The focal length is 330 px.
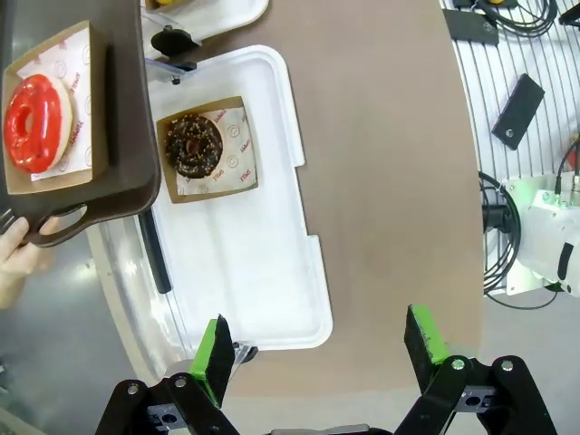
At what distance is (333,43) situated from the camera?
0.421 m

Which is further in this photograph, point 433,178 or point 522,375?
point 433,178

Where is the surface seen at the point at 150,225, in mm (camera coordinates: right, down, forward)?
(-191, 1, 450)

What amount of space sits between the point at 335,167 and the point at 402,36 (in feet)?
0.746

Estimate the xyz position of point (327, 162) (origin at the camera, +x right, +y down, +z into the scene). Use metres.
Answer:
(0.062, -0.086, 0.448)

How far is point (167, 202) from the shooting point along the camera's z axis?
0.449 meters

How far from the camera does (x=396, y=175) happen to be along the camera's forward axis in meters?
0.447

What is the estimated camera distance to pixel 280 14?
411mm

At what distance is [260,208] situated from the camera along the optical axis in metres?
0.452

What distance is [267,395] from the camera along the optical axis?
50.8cm

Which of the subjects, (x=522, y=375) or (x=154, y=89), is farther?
(x=154, y=89)

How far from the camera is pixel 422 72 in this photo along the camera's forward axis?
0.419 meters

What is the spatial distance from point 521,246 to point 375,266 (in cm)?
31.8

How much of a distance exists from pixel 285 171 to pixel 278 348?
0.261 meters

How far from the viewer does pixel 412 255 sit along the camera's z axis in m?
0.464

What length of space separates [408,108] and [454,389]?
0.432m

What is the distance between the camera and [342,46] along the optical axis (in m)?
0.421

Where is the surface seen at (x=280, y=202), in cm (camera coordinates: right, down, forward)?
(-0.3, -3.0, 45.2)

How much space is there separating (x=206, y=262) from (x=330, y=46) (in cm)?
35.9

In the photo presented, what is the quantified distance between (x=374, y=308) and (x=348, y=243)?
11.3 cm

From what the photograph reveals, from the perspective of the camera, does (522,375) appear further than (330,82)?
No
